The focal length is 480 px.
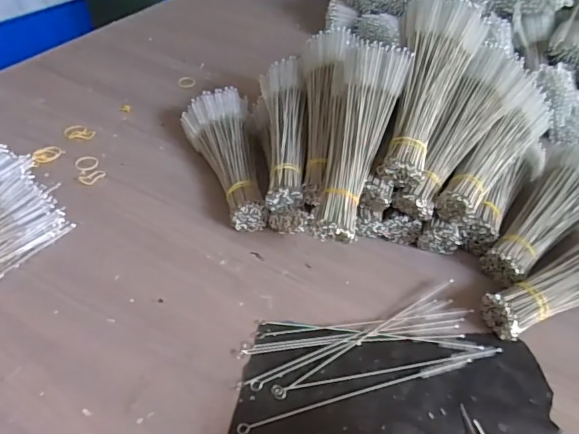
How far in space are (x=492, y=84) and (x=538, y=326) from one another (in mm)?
293

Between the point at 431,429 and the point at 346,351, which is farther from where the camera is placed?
the point at 346,351

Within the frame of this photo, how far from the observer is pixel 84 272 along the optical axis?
0.589 meters

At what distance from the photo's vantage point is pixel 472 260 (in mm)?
576

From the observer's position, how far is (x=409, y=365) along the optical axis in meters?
0.478

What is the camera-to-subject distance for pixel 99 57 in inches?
38.23

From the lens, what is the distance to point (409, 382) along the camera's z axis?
0.465 metres

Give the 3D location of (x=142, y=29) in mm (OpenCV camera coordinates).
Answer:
(-314, -409, 1089)

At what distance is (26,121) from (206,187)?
1.167 ft

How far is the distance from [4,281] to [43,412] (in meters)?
0.185

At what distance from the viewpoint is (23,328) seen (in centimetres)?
53.5

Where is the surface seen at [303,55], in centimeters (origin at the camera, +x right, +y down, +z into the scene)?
(2.2, -22.0, 66.2)

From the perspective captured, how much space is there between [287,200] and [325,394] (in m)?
0.224

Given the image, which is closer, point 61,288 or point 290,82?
point 61,288

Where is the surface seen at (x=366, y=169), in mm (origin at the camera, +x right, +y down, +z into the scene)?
(90, -54, 545)

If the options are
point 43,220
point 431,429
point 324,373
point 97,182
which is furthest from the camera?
point 97,182

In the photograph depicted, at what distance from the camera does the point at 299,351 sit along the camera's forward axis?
0.495 metres

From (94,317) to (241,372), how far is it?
0.591 ft

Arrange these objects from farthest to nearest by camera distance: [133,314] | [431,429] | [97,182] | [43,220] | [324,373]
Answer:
1. [97,182]
2. [43,220]
3. [133,314]
4. [324,373]
5. [431,429]

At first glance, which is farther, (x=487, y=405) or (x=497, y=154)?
(x=497, y=154)

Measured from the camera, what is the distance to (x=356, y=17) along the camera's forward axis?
0.973m

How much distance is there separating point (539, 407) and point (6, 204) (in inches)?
24.19

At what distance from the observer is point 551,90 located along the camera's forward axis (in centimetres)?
70.8
